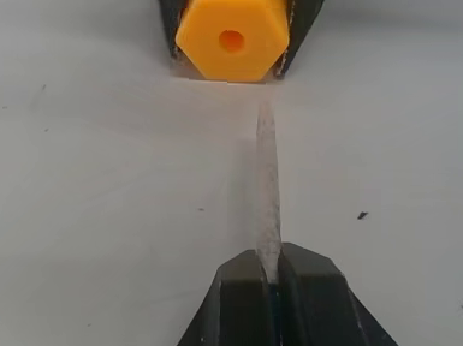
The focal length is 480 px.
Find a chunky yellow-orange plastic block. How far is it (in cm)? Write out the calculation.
Position in the image: (233, 27)
Edge pixels: (187, 10), (285, 10)
Size in pixels = 285 − 187 = 98 px
Actual size ≈ 2.7 cm
Distance from the camera = focal length × actual size / size in pixels = 480 × 2.7 / 98 = 13.2 cm
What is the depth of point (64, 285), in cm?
11.3
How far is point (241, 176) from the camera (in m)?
0.128
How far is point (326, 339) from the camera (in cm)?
6.6
